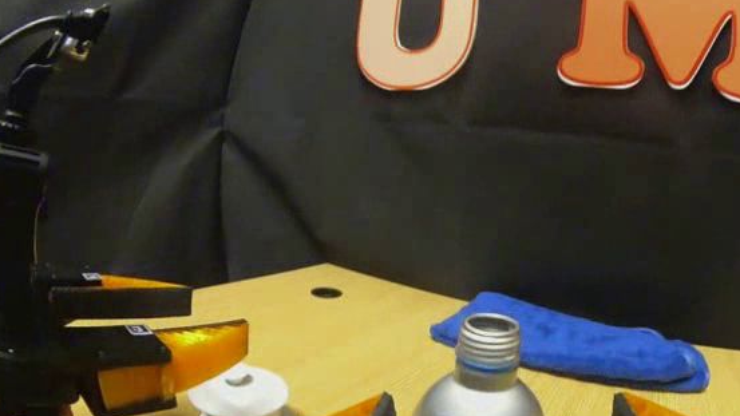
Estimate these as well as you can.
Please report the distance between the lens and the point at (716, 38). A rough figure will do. 35 cm.
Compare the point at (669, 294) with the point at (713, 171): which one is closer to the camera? The point at (713, 171).
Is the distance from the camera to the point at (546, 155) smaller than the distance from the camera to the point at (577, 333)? No.
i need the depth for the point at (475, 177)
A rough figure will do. 62 cm.
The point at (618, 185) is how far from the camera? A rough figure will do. 48 cm.
